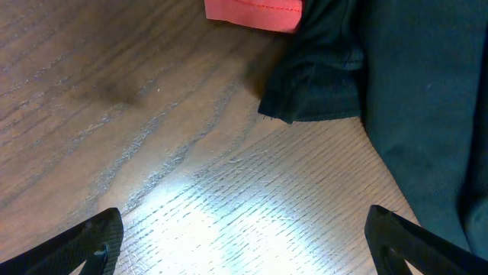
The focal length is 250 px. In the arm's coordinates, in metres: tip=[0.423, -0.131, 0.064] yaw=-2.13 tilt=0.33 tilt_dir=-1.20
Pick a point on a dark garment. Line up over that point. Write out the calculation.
Dark garment: pixel (422, 35)
Where the gripper would land: (219, 169)
Offset right in the image ~ 0.115 m
Offset up in the image ~ 0.085 m
Image right, in the arm's axes = (cos(yaw), sin(yaw)) = (cos(-2.13), sin(-2.13)) = (-0.531, -0.848)
Image up, in the arm's axes = (-sin(yaw), cos(yaw)) = (0.848, -0.531)
Move = offset right * image right + offset up * image up = 0.115 * (-0.531, -0.848) + 0.085 * (0.848, -0.531) = (0.011, -0.143) m
New position = tip + move = (0.423, -0.131) + (0.011, -0.143) = (0.434, -0.274) m
Distance to move = sqrt(0.011**2 + (-0.143)**2) = 0.143 m
Lined up to begin with (within 0.02 m)? 0.143 >= 0.02, so no
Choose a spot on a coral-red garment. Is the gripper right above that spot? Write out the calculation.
Coral-red garment: pixel (267, 14)
Where the gripper would land: (219, 169)
Offset right in the image ~ 0.025 m
Offset up in the image ~ 0.095 m
Image right, in the arm's axes = (cos(yaw), sin(yaw)) = (cos(-2.13), sin(-2.13)) = (-0.531, -0.848)
Image up, in the arm's axes = (-sin(yaw), cos(yaw)) = (0.848, -0.531)
Move = offset right * image right + offset up * image up = 0.025 * (-0.531, -0.848) + 0.095 * (0.848, -0.531) = (0.067, -0.072) m
New position = tip + move = (0.423, -0.131) + (0.067, -0.072) = (0.490, -0.203) m
Distance to move = sqrt(0.067**2 + (-0.072)**2) = 0.098 m
Lined up (within 0.02 m)? 0.098 >= 0.02, so no
